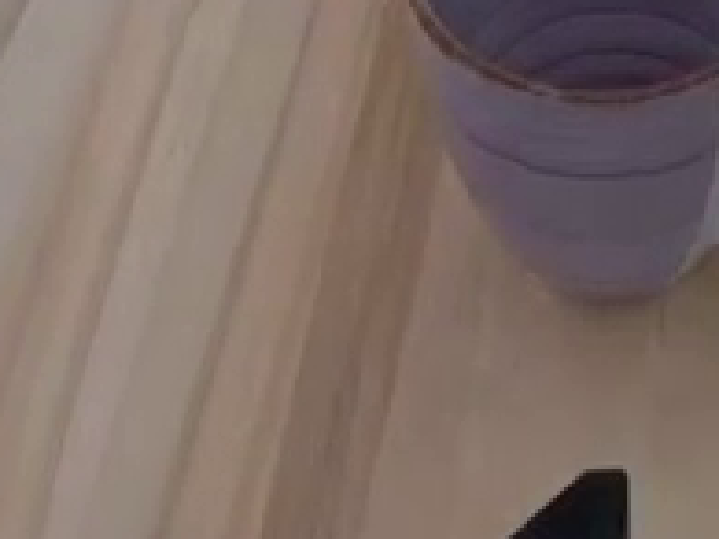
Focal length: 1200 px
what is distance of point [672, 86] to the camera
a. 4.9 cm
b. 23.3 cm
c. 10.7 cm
b
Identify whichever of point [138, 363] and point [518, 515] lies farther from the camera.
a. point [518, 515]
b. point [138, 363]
b
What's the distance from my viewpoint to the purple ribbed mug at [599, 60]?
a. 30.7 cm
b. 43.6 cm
a
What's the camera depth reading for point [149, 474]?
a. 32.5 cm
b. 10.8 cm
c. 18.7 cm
a
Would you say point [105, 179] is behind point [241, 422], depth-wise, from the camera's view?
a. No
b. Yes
b
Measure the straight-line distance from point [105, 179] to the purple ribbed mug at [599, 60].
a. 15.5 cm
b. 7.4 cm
a
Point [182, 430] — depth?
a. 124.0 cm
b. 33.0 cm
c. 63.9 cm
b
